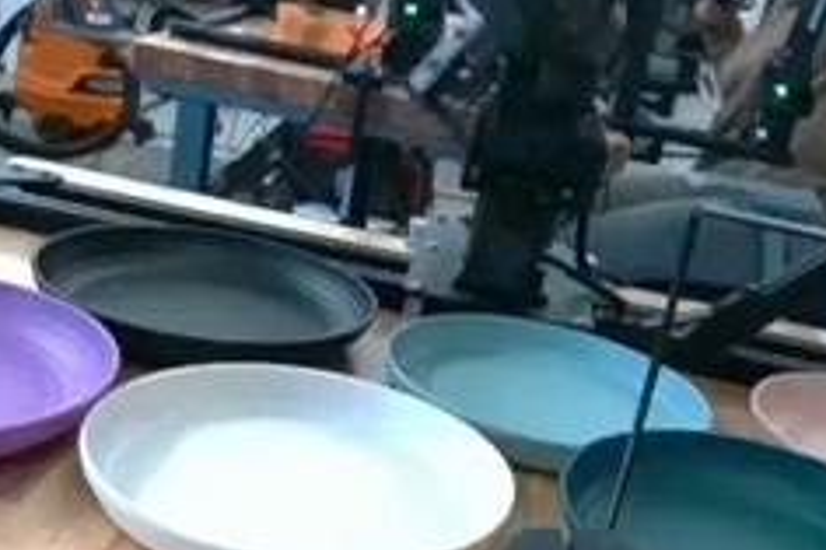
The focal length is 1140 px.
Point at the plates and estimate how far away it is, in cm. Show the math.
Position in the image: (299, 474)
Opposite edges: (77, 454), (515, 509)
Size in pixels = sqrt((515 - 77)^2 + (509 - 454)^2) = 441 px
Actual size ≈ 18.4 cm
Distance from the camera = focal length * actual size / size in pixels = 1140 * 18.4 / 441 = 47.6 cm
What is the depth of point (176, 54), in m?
1.761
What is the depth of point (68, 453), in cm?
49.8
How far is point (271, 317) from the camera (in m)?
0.694
